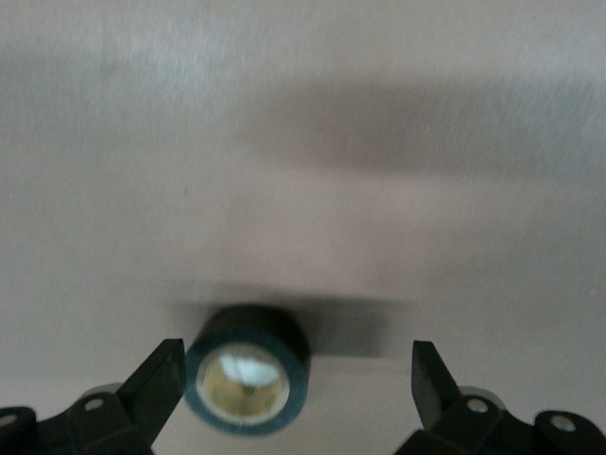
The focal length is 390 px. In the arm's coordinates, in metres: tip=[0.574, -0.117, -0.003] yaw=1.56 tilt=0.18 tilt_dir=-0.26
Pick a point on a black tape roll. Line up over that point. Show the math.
Black tape roll: pixel (246, 370)
Where the gripper would land: (298, 365)
Offset right in the picture ~ -0.019 m
Offset up in the picture ~ 0.007 m
Picture right, in the arm's axes = (cos(yaw), sin(yaw)) = (cos(1.56), sin(1.56)) = (0.011, 1.000)
Picture up, in the arm's axes = (-sin(yaw), cos(yaw)) = (-1.000, 0.011)
Move = offset right * picture right + offset up * picture up = -0.019 * (0.011, 1.000) + 0.007 * (-1.000, 0.011) = (-0.007, -0.019) m
Target = tip + move = (0.574, -0.117) + (-0.007, -0.019) = (0.567, -0.136) m
Distance to move = sqrt((-0.007)**2 + (-0.019)**2) = 0.02025 m
Lined up already (within 0.02 m)? 0.02025 >= 0.02, so no
